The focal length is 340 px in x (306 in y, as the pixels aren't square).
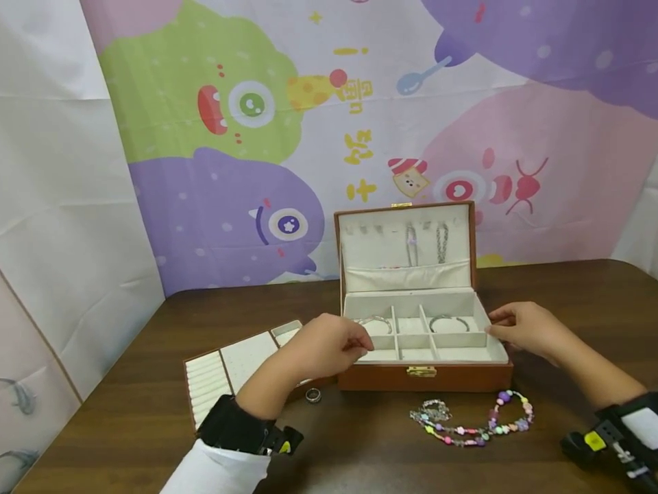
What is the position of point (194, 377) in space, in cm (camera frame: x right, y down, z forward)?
(-21.0, 22.6, 53.2)

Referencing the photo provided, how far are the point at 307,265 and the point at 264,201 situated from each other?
0.189 meters

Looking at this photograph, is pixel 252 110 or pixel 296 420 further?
pixel 252 110

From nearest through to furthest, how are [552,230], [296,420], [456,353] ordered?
[296,420]
[456,353]
[552,230]

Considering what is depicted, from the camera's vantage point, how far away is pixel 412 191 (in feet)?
2.187

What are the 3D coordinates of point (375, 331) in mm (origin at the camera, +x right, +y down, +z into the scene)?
(82, 165, 609)

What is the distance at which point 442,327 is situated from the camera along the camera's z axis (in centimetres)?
59.2

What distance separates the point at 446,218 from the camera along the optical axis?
1.957 feet

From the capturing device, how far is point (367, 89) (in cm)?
58.5

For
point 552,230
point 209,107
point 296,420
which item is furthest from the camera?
point 552,230

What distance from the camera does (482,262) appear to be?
0.761 metres

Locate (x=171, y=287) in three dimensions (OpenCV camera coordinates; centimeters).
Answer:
(-36.2, 10.3, 78.1)

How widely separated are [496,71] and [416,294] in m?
0.412

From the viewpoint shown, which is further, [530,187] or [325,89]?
[530,187]

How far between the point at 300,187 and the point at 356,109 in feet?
0.605

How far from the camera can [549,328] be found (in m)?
0.420

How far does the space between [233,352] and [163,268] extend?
31.7cm

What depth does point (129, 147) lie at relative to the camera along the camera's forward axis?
0.626 m

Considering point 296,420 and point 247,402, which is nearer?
point 247,402

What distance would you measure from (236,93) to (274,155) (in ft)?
0.421

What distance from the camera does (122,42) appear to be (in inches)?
21.43

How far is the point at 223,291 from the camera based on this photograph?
0.798m

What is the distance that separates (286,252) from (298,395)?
0.350m
